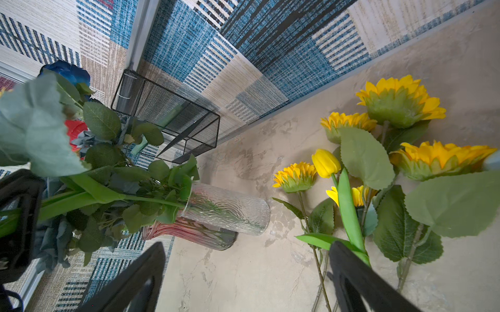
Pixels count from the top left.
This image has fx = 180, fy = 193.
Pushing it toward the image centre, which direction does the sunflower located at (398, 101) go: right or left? left
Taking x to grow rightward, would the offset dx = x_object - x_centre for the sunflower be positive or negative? positive
